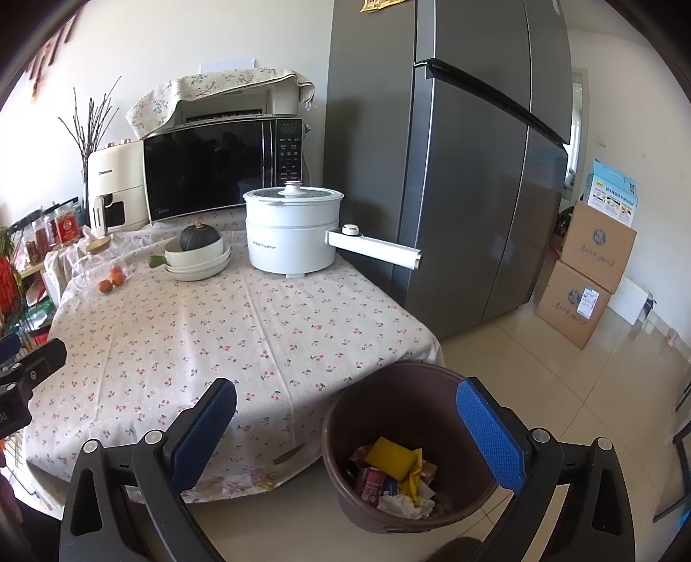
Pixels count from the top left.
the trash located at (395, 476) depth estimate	39.6 centimeters
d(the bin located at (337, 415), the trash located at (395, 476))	19.7 centimeters
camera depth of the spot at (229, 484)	32.4 centimeters
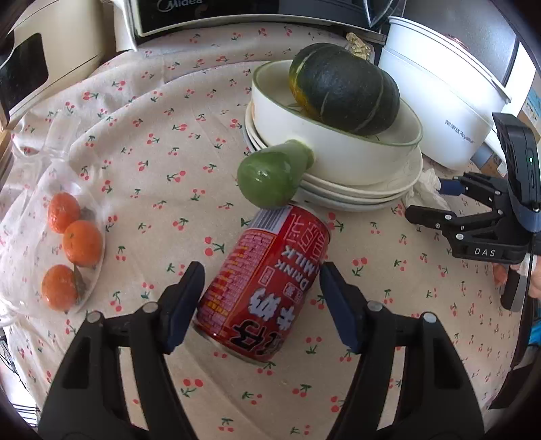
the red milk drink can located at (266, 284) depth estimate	8.9 centimeters
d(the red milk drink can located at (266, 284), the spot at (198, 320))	3.6 centimeters
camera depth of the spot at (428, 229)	16.2 centimeters
